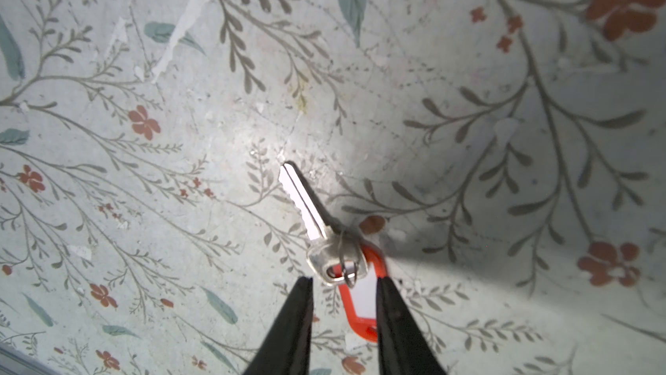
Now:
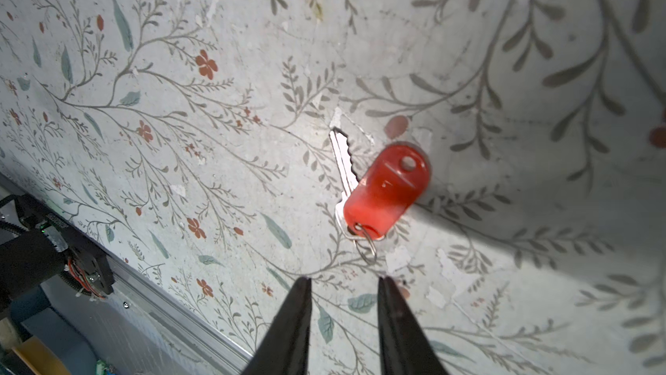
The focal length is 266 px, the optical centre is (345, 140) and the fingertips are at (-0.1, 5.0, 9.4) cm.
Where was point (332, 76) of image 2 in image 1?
[309, 167]
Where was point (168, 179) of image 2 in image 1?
[64, 239]
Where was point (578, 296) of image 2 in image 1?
[511, 371]
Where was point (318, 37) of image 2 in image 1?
[299, 127]
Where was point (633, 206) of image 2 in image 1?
[559, 309]
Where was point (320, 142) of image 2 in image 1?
[287, 226]
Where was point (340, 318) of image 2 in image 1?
out of view
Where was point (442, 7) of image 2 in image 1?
[431, 132]
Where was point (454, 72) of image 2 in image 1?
[434, 188]
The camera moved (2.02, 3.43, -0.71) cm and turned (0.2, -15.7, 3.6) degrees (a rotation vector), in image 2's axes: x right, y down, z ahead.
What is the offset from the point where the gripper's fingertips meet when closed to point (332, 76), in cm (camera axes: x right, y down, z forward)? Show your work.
In image 1: (309, 167)
Lens distortion: small
With the camera's turn undone = (309, 167) rotated by (-0.2, 15.7, -3.6) degrees = (384, 168)
Disparity in y = 168 − 76 = 92 px
Pixels from centre = 168 − 140 = 28 px
Depth = (focal length × move down − pixels from centre × move ahead) / disparity = (266 × 3.43 − 28 × (-0.71)) / 92 = (912.38 − (-19.88)) / 92 = 932.26 / 92 = 10.1 cm
Right of the camera ≈ -0.5 cm
Down from the camera ≈ -2.2 cm
From the fingertips = (right, down, depth) − fingertips = (-0.5, -2.2, 10.1) − (-0.1, 5.0, 9.4) = (-0.4, -7.2, 0.7) cm
Would the fingertips close on that exact spot? no
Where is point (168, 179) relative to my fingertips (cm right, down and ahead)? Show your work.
In image 1: (64, 239)
Lens distortion: small
With the camera's turn undone = (64, 239) rotated by (-0.2, 15.7, -3.6) degrees = (191, 232)
Disparity in y = 232 − 179 = 53 px
Pixels from centre = 232 − 140 = 92 px
Depth = (focal length × move down − pixels from centre × move ahead) / disparity = (266 × 3.43 − 92 × (-0.71)) / 53 = (912.38 − (-65.32)) / 53 = 977.7 / 53 = 18.4 cm
Right of the camera = (x − centre x) × depth / focal length = (168 − 345) × 18.4 / 266 = -12.2 cm
Down from the camera = (y − centre y) × depth / focal length = (179 − 140) × 18.4 / 266 = 2.7 cm
From the fingertips = (right, down, depth) − fingertips = (-12.2, 2.7, 18.4) − (-0.1, 5.0, 9.4) = (-12.1, -2.3, 9.0) cm
Would the fingertips close on that exact spot? no
